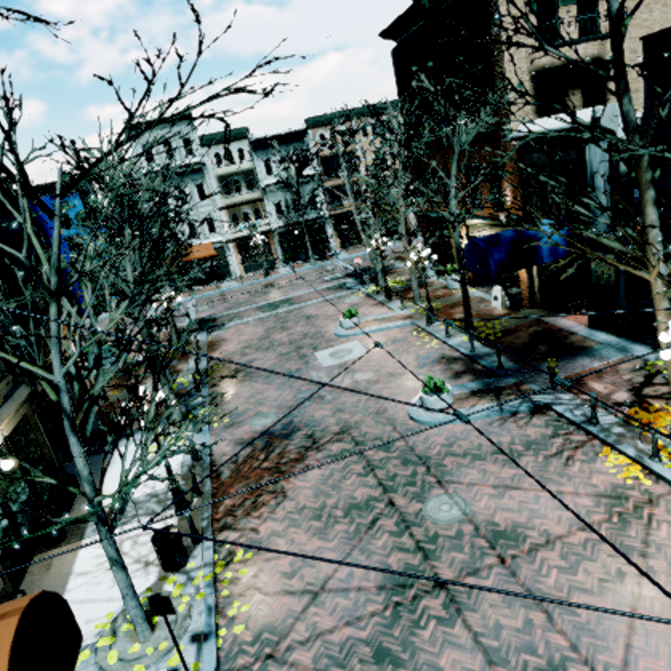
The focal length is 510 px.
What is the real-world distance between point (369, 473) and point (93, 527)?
24.9ft

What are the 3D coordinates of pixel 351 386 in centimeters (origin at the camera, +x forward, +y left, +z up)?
(1929, -62, -192)

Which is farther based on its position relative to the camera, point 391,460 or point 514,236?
point 514,236

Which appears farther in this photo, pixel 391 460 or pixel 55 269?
pixel 391 460

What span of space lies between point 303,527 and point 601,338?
496 inches

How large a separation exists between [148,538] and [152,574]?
4.65 ft

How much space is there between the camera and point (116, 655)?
986 centimetres

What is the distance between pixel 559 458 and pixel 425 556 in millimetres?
4457

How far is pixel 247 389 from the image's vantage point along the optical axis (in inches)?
835

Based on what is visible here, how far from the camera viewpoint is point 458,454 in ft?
45.2

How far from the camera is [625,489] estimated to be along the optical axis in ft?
36.7

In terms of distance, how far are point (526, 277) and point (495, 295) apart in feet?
5.68

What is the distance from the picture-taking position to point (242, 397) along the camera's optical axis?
67.4ft

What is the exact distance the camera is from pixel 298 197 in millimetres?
42150

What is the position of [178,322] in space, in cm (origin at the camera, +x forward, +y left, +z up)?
(3500, 1062, 88)

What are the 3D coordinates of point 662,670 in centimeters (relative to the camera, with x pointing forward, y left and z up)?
(759, -484, -495)

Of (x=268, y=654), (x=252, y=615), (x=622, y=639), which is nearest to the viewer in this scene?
(x=622, y=639)

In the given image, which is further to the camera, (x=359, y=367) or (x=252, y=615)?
(x=359, y=367)

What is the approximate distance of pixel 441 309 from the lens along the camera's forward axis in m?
25.1

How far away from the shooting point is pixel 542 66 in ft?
64.6

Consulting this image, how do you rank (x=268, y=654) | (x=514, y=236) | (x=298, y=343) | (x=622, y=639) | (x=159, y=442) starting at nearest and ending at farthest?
(x=622, y=639) < (x=268, y=654) < (x=159, y=442) < (x=514, y=236) < (x=298, y=343)

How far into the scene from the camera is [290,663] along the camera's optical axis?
357 inches

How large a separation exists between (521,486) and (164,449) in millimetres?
8050
